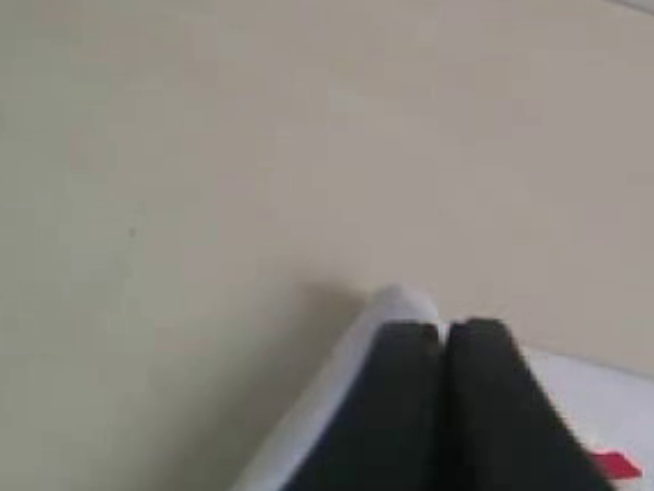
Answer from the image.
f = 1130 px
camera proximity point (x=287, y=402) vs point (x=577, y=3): point (x=287, y=402)
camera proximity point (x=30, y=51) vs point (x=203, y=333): point (x=203, y=333)
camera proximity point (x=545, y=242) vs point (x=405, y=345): point (x=405, y=345)
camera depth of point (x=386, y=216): 48.6 cm
